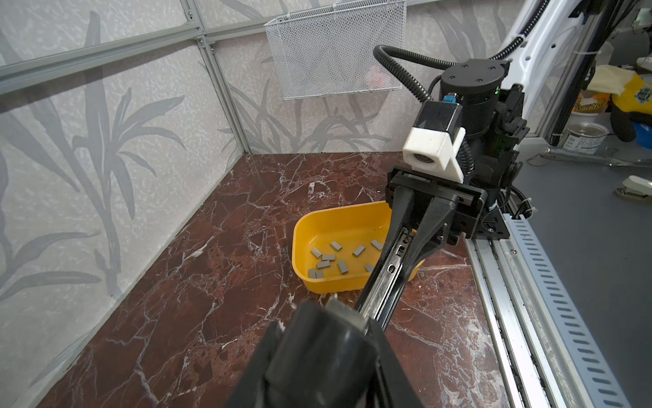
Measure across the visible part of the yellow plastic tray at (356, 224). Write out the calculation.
Real size ≈ 16.7 cm
Edge pixels: (338, 207), (348, 290)
Size in the image = √((348 − 338)² + (290 − 207)²) = 84 px
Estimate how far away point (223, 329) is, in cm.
41.6
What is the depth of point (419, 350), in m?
0.350
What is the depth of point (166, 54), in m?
0.626
